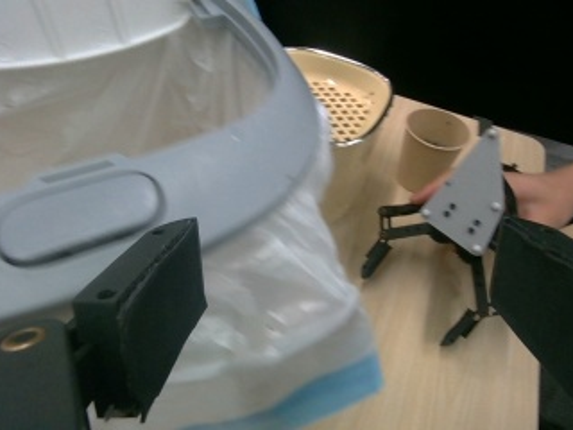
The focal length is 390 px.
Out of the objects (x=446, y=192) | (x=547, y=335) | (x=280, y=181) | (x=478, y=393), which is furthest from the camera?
(x=478, y=393)

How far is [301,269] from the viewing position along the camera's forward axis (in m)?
0.14

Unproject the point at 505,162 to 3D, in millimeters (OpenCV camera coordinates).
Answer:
(311, -75, 531)

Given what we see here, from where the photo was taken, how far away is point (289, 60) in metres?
0.18

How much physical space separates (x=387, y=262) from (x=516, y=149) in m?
0.31

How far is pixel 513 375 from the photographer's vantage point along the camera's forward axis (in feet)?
1.08

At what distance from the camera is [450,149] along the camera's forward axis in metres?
0.43

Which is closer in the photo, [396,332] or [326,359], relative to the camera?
[326,359]

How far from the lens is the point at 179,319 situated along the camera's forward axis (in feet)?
0.27

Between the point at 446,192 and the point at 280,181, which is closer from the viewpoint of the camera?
the point at 280,181

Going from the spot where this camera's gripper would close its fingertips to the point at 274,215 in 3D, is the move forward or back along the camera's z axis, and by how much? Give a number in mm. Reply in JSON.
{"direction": "forward", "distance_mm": 20}

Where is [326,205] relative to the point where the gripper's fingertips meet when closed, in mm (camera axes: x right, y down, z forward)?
(25, -18, 284)

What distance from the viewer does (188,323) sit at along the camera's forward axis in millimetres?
85

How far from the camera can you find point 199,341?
131 millimetres

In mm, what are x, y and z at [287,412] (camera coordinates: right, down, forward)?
(1, 75, 147)

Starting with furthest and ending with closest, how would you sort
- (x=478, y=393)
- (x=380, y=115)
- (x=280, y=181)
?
1. (x=380, y=115)
2. (x=478, y=393)
3. (x=280, y=181)

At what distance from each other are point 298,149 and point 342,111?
0.29m

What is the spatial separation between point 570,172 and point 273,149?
0.34 m

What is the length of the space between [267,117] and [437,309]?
0.30 m

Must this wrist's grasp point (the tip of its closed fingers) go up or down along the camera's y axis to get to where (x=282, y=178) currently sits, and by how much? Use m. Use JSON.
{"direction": "up", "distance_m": 0.020}

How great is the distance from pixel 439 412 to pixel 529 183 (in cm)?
21.1

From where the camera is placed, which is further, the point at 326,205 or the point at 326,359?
the point at 326,205

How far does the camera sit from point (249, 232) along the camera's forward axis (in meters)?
0.13

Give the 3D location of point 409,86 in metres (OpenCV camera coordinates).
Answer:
(0.406, -0.423, 1.259)

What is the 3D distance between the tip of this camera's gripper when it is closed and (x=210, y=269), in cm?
4.5

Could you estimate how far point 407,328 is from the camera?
0.35 metres
